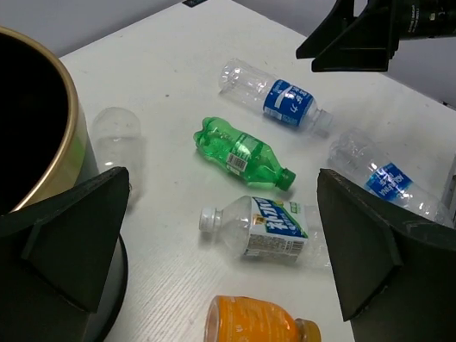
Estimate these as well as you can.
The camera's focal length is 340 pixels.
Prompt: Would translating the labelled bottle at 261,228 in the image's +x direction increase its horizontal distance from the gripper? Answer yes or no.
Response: Yes

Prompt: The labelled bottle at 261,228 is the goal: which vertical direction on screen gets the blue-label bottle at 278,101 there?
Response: Down

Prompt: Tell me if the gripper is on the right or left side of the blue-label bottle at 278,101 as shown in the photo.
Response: Left

